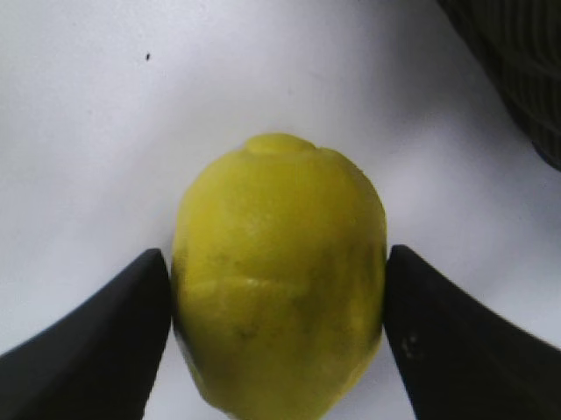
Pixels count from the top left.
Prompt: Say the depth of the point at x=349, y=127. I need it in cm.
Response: 14.1 centimetres.

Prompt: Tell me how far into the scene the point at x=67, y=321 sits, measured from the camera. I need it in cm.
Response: 8.4 centimetres from the camera.

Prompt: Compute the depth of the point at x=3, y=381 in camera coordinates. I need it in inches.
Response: It's 2.6 inches away.

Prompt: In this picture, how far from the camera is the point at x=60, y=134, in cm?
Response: I'd say 14.0 centimetres.

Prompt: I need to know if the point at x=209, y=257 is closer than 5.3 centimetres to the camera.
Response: no

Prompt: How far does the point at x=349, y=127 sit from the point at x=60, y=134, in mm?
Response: It's about 93 millimetres.

